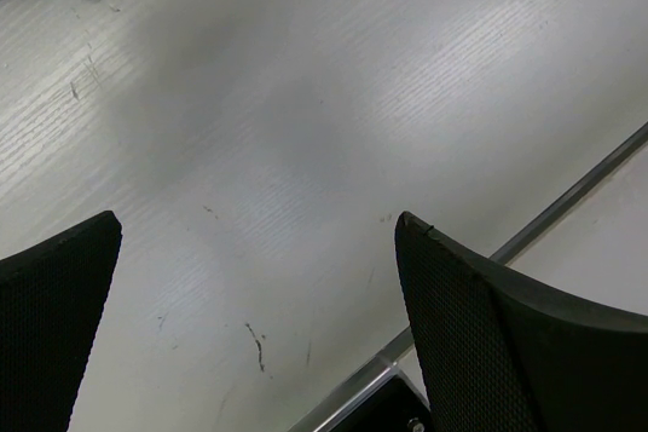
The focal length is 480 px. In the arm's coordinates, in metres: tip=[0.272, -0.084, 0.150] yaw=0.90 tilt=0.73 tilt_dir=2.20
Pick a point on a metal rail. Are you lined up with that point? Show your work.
Metal rail: pixel (563, 205)
Spot straight below the gripper: (209, 150)
Error right in the image ≈ 0.266 m
Error up in the image ≈ -0.051 m
Image right, in the arm's axes = (cos(yaw), sin(yaw)) = (cos(0.90), sin(0.90)) = (0.622, 0.783)
Image up, in the arm's axes = (-sin(yaw), cos(yaw)) = (-0.783, 0.622)
Move = error right × image right + error up × image up = 0.266 × (0.622, 0.783) + (-0.051) × (-0.783, 0.622) = (0.205, 0.177) m
Goal = tip + move = (0.272, -0.084) + (0.205, 0.177) = (0.477, 0.093) m
Length of the move = √(0.205² + 0.177²) = 0.271 m
Lined up (within 0.02 m)? 0.271 ≥ 0.02, so no
